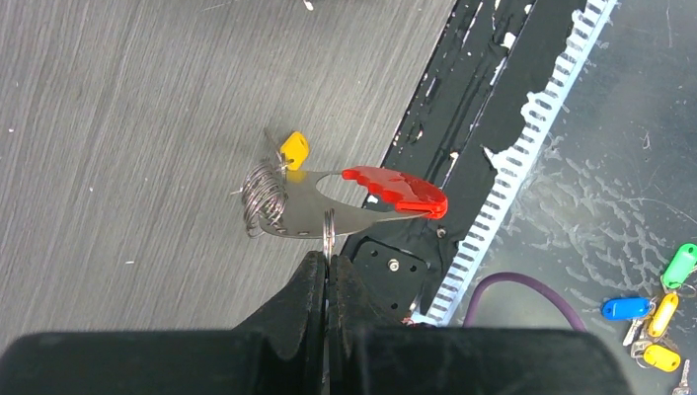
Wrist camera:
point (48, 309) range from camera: 35.9 cm
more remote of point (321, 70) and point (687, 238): point (687, 238)
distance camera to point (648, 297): 44.5 cm
